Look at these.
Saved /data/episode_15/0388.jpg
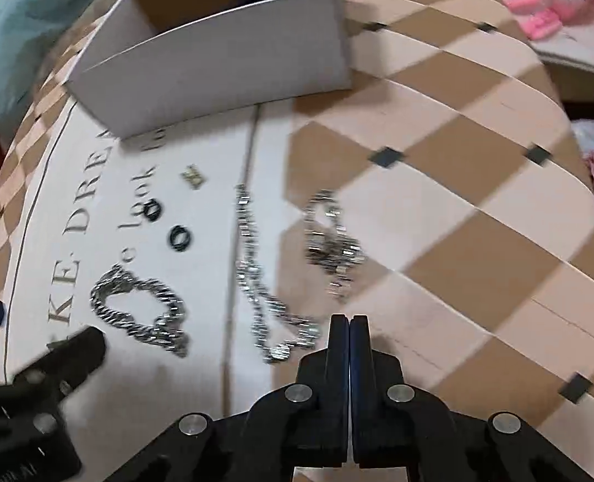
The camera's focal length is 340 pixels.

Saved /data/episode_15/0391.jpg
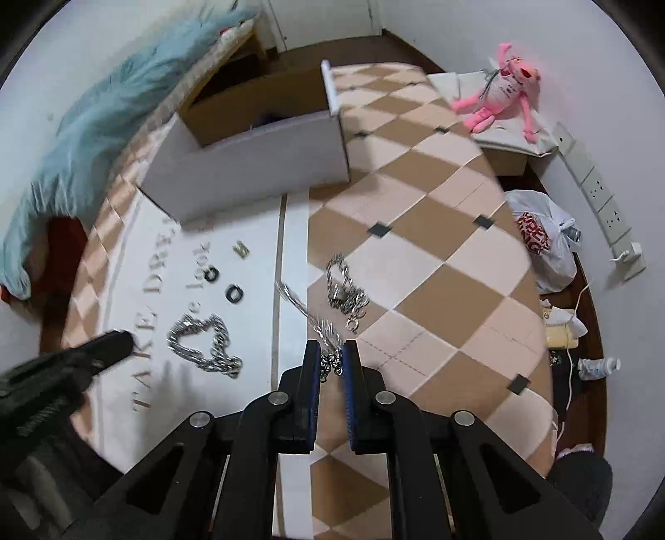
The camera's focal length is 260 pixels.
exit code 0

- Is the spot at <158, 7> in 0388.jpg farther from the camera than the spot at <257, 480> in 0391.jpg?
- Yes.
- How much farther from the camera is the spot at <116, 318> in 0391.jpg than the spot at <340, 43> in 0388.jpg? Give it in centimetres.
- 5.1 centimetres.
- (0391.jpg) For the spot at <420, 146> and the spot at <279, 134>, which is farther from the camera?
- The spot at <420, 146>.
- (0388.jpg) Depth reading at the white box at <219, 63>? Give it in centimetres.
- 16.9 centimetres.
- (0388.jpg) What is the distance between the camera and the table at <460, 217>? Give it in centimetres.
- 14.5 centimetres.
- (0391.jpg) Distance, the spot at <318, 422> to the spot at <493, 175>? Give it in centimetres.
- 24.3 centimetres.
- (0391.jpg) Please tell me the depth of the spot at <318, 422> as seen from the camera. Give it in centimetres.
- 14.2 centimetres.
